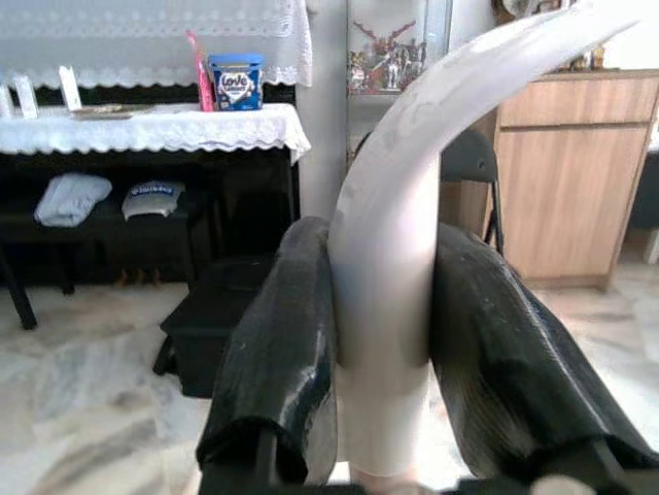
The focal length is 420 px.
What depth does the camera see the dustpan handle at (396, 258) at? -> 0.071 metres
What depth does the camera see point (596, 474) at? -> 0.061 metres
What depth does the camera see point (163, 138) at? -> 1.291 metres
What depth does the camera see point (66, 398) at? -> 1.190 metres
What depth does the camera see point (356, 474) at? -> 0.099 metres
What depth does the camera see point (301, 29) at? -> 1.420 metres
